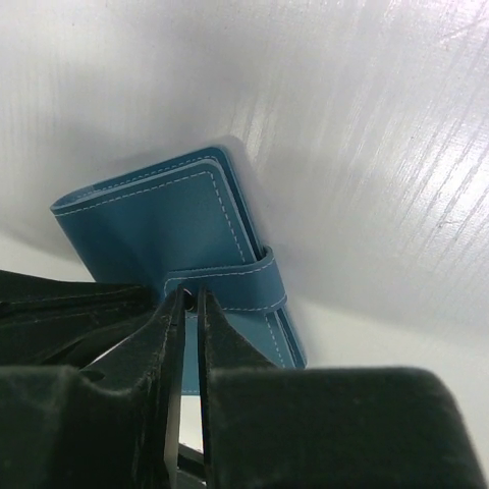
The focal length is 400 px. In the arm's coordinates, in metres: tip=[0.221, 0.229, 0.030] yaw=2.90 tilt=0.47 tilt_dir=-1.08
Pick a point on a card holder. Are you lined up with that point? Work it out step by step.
Card holder: at (163, 226)
Where the gripper would land: (197, 291)
Gap right in the picture ≈ -0.012 m
Gap up in the picture ≈ 0.027 m
Picture right, in the arm's axes = (cos(yaw), sin(yaw)) = (cos(2.90), sin(2.90)) = (-0.971, 0.239)
Picture up, in the arm's axes = (-sin(yaw), cos(yaw)) = (-0.239, -0.971)
Move = gap right · picture right + gap up · picture up = -0.012 · (-0.971, 0.239) + 0.027 · (-0.239, -0.971) = (0.005, -0.029) m
New position = tip + move = (0.221, 0.229) + (0.005, -0.029) = (0.226, 0.200) m
Distance to move = √(0.005² + (-0.029)²) = 0.029 m
Lined up (within 0.02 m)? 0.029 ≥ 0.02, so no
